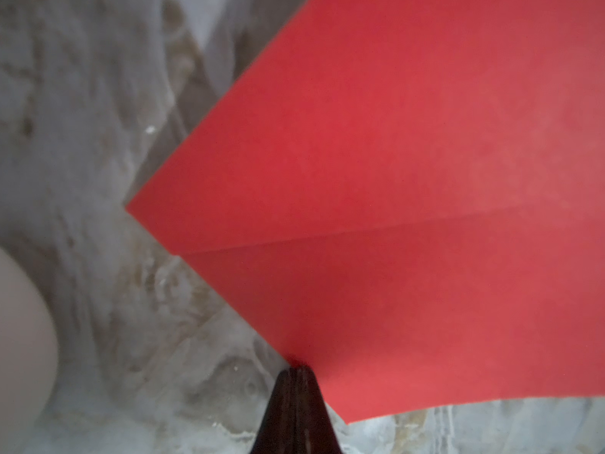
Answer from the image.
how far away is pixel 244,343 from the camera in this shot
[mm] Roughly is fine. Tell me briefly.
Answer: It's about 85 mm away.
Taking depth into account, what's the distance between pixel 244,343 and pixel 438,400 (mm)? Roughly is fine. Tell me briefly.
Answer: Close to 84 mm.
how far is it pixel 100,405 to pixel 317,397
[mm] Roughly is fine. Tell me briefly.
Answer: Roughly 74 mm.
